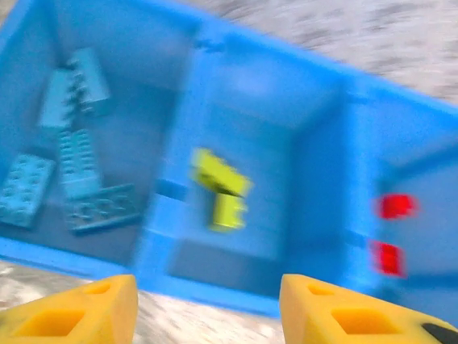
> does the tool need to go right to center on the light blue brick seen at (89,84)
Nope.
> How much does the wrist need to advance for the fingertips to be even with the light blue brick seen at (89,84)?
25.5 cm.
